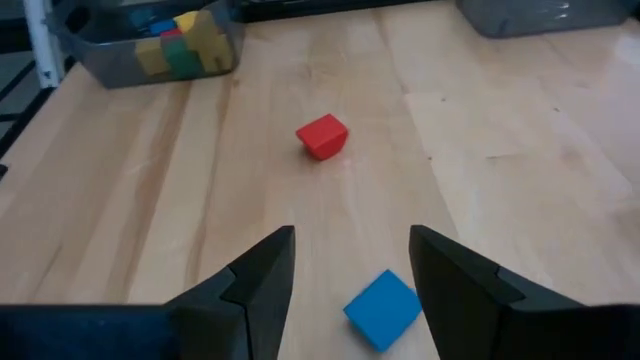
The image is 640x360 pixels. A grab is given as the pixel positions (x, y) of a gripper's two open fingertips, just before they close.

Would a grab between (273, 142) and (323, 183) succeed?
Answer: No

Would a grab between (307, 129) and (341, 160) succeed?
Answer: Yes

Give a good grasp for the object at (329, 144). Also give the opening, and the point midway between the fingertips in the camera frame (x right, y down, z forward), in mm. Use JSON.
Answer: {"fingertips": [[281, 154], [363, 132]], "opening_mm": 78, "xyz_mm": [2, -35, 296]}

